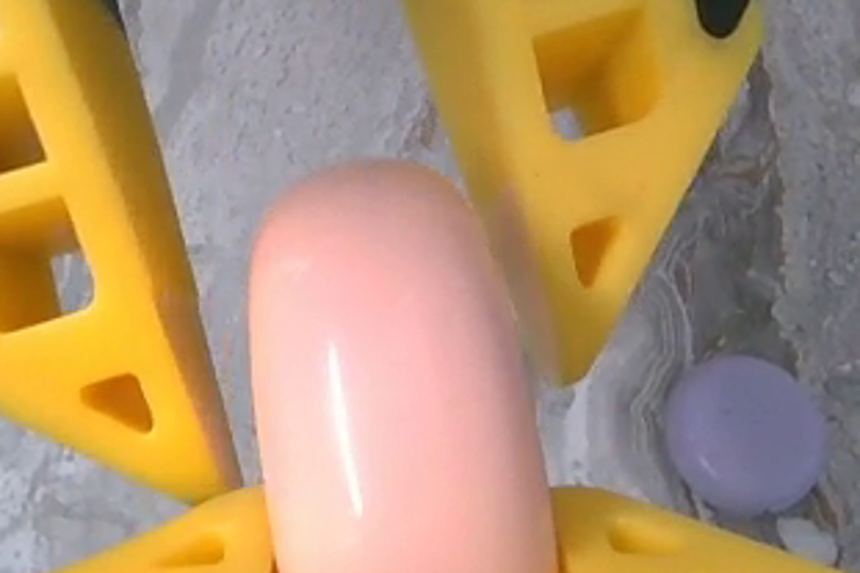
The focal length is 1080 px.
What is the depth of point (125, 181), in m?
0.098
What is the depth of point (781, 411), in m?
0.337
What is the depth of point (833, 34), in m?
0.442
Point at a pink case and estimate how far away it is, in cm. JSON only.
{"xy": [405, 496], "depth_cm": 7.4}
